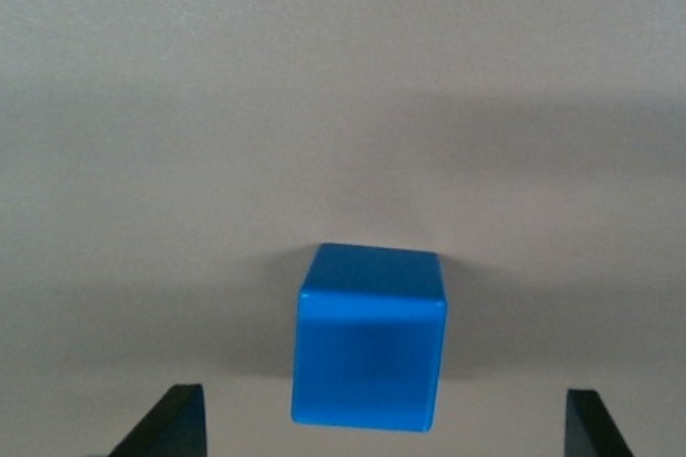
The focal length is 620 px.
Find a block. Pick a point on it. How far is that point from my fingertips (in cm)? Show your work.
Where the fingertips would meet: at (391, 405), depth ≈ 16.4 cm
Block: at (368, 339), depth ≈ 20.4 cm
Ahead = object depth − fingertip depth = 20.4 − 16.4 = 4.0 cm
Right of the fingertips ≈ -1.0 cm
Down from the fingertips ≈ -0.7 cm
Total distance = √(ahead² + right² + down²) = √(4.0² + (-1.0)² + (-0.7)²) = 4.2 cm
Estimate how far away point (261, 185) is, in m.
0.24
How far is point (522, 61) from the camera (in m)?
0.23
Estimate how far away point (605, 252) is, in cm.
25.2
